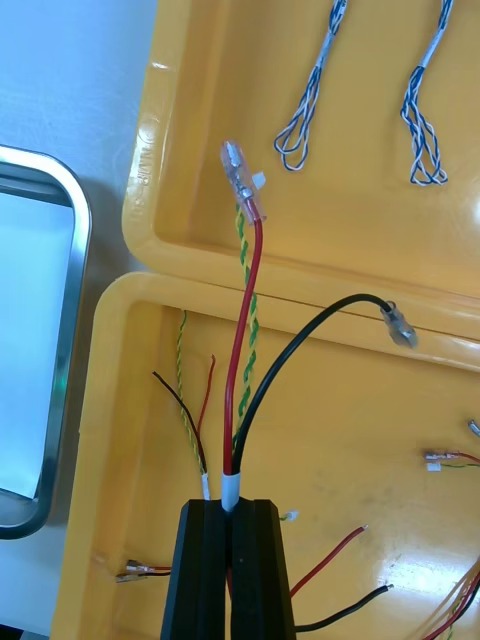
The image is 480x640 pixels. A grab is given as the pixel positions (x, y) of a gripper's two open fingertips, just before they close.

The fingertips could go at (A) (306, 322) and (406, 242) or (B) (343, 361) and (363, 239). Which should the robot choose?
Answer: B

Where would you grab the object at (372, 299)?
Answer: [[355, 356], [377, 263]]

